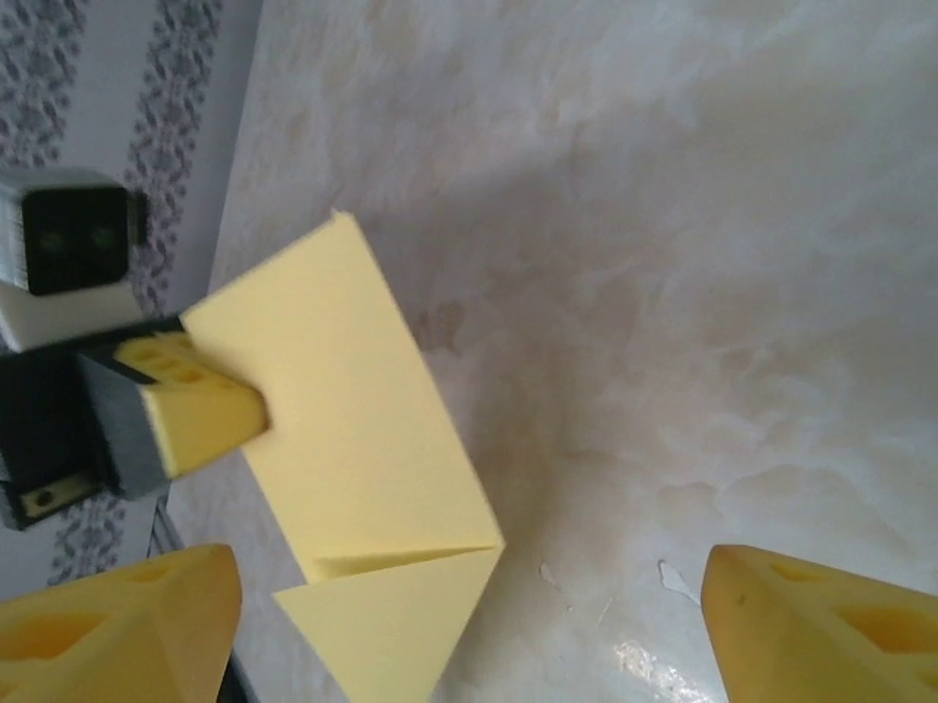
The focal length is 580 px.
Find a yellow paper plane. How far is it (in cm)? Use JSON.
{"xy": [359, 465], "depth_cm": 18.6}
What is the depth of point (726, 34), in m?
0.182
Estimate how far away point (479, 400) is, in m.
0.254
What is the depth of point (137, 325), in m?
0.235
